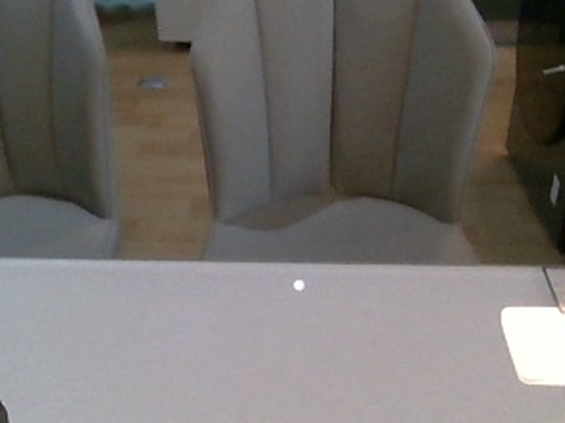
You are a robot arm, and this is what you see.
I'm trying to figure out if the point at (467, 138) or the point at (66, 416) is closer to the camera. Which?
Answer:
Between the point at (467, 138) and the point at (66, 416), the one that comes first in depth is the point at (66, 416).
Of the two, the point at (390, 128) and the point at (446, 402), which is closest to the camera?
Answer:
Between the point at (390, 128) and the point at (446, 402), the one that comes first in depth is the point at (446, 402).
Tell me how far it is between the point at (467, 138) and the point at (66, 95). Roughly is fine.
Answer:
The point at (66, 95) lies at a distance from the point at (467, 138) of about 25 in.
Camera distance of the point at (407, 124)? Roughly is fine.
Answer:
The point at (407, 124) sits 49 in from the camera.
